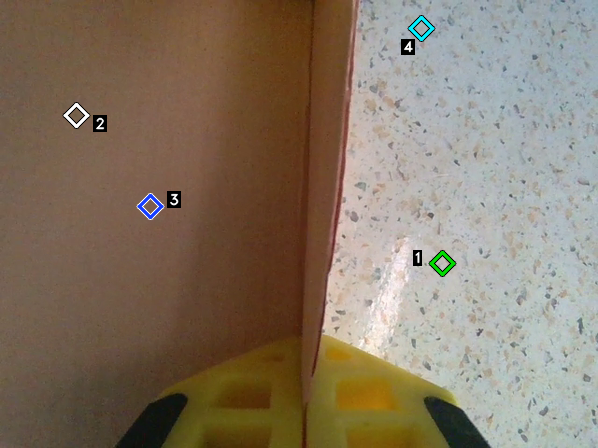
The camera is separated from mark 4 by 5.0 inches.
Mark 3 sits 3.6 inches from the camera.
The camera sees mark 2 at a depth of 3.5 inches.
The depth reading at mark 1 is 4.5 inches.
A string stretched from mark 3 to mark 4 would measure 4.3 inches.
